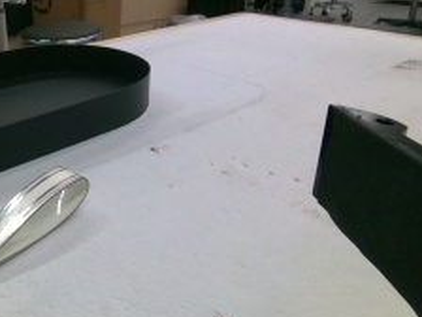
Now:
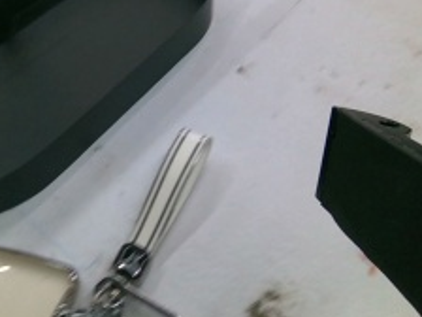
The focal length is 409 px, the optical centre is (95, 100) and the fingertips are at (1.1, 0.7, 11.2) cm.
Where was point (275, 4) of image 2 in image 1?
[208, 111]
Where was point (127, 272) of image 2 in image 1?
out of view
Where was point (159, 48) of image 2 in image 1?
[69, 105]
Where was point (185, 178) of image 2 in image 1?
[39, 208]
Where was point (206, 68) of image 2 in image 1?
[121, 144]
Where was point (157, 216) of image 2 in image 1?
out of view
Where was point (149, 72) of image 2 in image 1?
[57, 129]
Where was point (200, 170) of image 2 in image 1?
[69, 213]
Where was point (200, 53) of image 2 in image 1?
[121, 133]
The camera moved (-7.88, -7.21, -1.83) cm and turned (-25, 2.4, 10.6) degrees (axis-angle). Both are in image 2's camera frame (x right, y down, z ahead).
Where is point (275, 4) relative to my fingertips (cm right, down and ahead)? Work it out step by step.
Match in image 1: (208, 111)
Lens distortion: small
Corrected for the turn = (208, 111) rotated by (25, -2.4, -10.6) degrees = (182, -98)
Shift in y = -98 - 4 = -102 px
Pixels from centre = -98 - 100 = -198 px
Depth = (focal length * move down - pixels from centre * move ahead) / shift = (409 * (-7.21) - (-198) * (-1.83)) / (-102) = (-2948.89 - 362.34) / (-102) = -3311.23 / (-102) = 32.5 cm
Right of the camera = (x - centre x) * depth / focal length = (275 - 95) * 32.5 / 409 = 14.3 cm
Down from the camera = (y - centre y) * depth / focal length = (4 - 100) * 32.5 / 409 = -7.6 cm
From the fingertips = (right, down, depth) - fingertips = (14.3, -7.6, 32.5) - (1.1, 0.7, 11.2) = (13.2, -8.3, 21.3) cm
Between the fingers? no
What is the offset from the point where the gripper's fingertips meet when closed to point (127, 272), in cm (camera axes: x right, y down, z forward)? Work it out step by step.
Match in image 1: out of view, so can't triangulate
Estimated depth: about 19.6 cm
Right of the camera = (x - centre x) * depth / focal length = (127 - 95) * 19.6 / 409 = 1.5 cm
Down from the camera = (y - centre y) * depth / focal length = (272 - 100) * 19.6 / 409 = 8.2 cm
From the fingertips = (right, down, depth) - fingertips = (1.5, 8.2, 19.6) - (1.1, 0.7, 11.2) = (0.4, 7.5, 8.4) cm
Between the fingers? no
